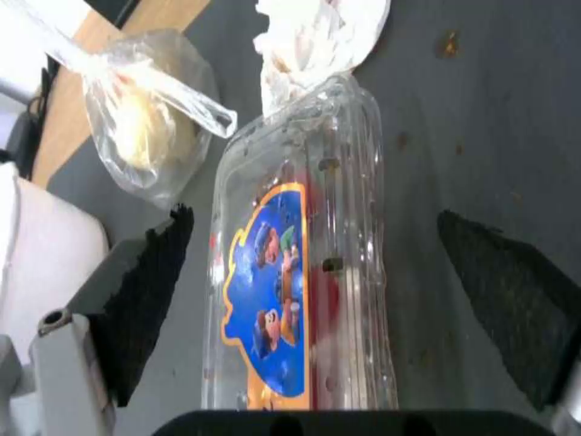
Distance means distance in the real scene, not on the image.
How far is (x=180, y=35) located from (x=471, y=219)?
22.7 cm

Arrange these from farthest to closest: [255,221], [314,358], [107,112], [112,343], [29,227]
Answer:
[29,227], [107,112], [255,221], [314,358], [112,343]

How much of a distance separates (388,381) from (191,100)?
18.8 cm

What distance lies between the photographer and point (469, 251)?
0.103 metres

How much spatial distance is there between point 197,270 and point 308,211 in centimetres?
14.1

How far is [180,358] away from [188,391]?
0.071 ft

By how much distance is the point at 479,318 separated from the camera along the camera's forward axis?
98 mm

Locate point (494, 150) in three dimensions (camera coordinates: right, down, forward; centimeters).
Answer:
(9.8, -2.4, 14.0)

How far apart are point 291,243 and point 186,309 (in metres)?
0.145

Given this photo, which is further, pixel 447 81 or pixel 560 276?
pixel 447 81

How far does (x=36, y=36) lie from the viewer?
0.189 meters

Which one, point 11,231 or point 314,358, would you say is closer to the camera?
point 314,358

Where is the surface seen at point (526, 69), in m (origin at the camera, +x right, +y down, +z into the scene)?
(0.114, -0.053, 0.139)

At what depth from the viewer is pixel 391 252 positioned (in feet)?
0.522

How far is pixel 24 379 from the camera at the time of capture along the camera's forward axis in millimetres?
66

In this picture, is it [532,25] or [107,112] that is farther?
[107,112]

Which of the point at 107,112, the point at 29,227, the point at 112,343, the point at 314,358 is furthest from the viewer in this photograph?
the point at 29,227

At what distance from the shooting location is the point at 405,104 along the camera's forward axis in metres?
0.170

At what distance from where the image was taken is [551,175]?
0.415 feet

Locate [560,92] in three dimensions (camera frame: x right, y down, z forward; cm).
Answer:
(12.2, -4.2, 13.1)

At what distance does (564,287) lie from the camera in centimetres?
7.6

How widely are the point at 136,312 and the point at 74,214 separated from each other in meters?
0.301

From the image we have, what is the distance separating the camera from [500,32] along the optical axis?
0.149 meters
